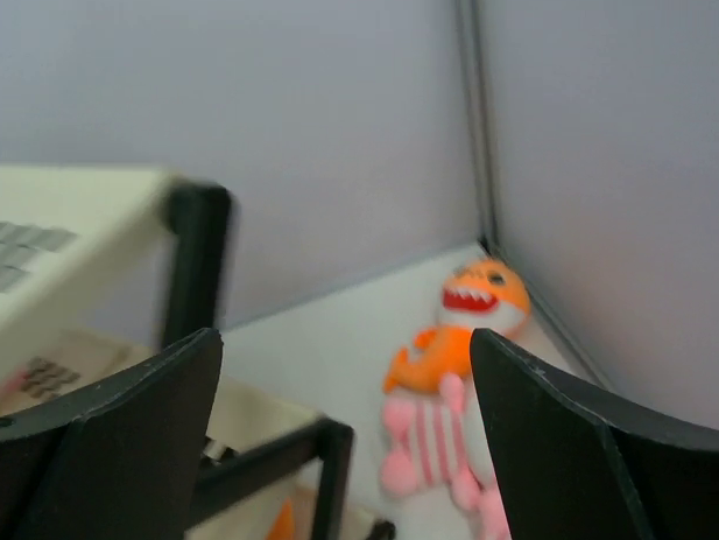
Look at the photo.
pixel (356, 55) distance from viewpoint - 59.8 centimeters
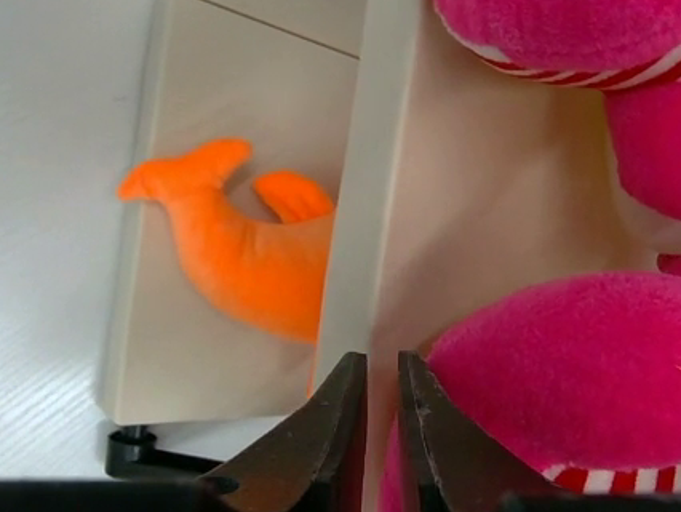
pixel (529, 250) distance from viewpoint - 18.9 centimeters
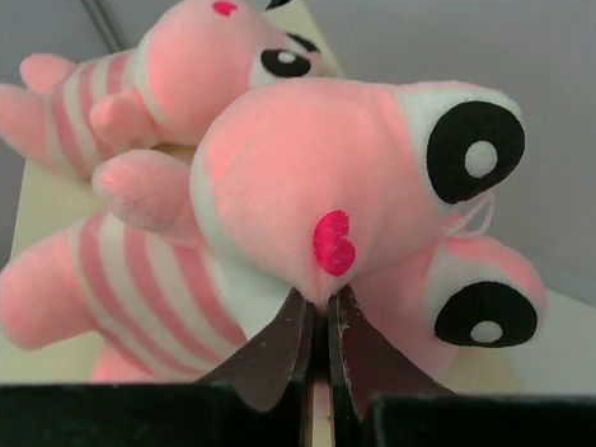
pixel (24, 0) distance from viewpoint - 79.7 centimeters
